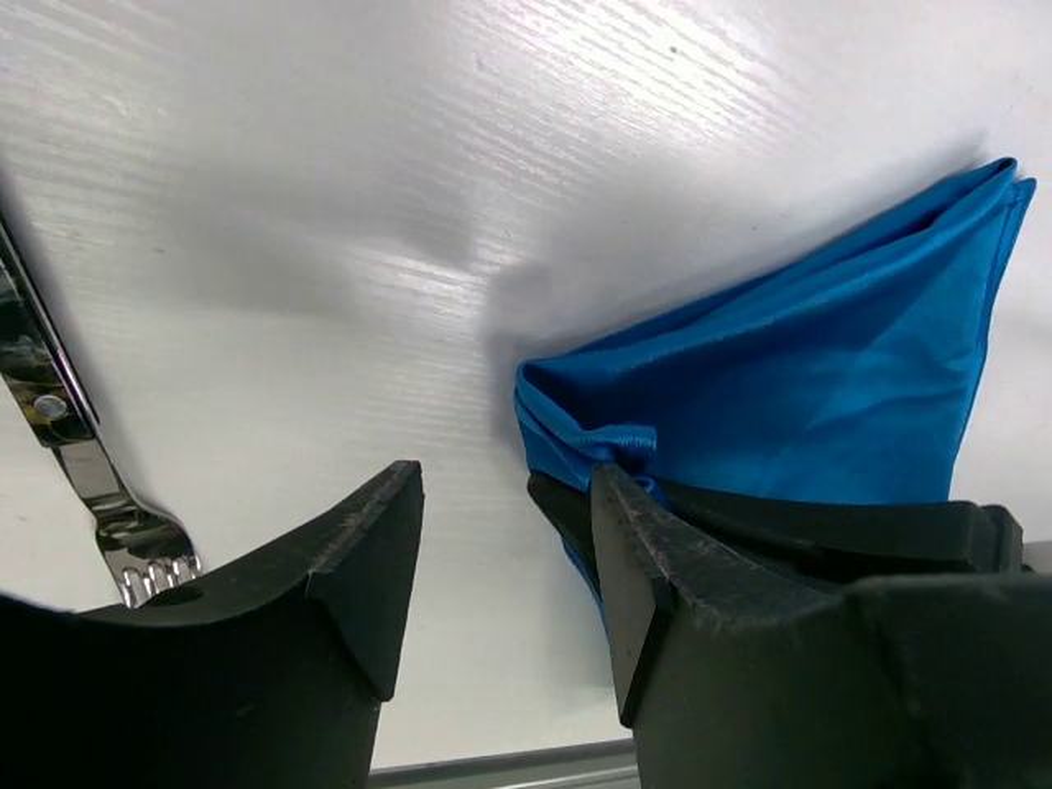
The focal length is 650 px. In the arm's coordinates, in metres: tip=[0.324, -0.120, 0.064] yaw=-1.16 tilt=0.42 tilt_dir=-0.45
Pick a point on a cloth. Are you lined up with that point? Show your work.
Cloth: at (816, 382)
Where the gripper would land: (451, 356)
Offset right in the image: about 0.140 m
Offset up in the image: about -0.037 m
Image right, in the arm's axes = (cos(yaw), sin(yaw)) = (cos(-1.16), sin(-1.16)) = (0.399, -0.917)
Image up, in the arm's axes = (-sin(yaw), cos(yaw)) = (0.917, 0.399)
Move = offset right * image right + offset up * image up = 0.140 * (0.399, -0.917) + (-0.037) * (0.917, 0.399) = (0.022, -0.143) m
Goal = tip + move = (0.324, -0.120) + (0.022, -0.143) = (0.346, -0.263) m
Distance to move = sqrt(0.022^2 + (-0.143)^2) = 0.145 m
Lined up (within 0.02 m)? 0.145 >= 0.02, so no
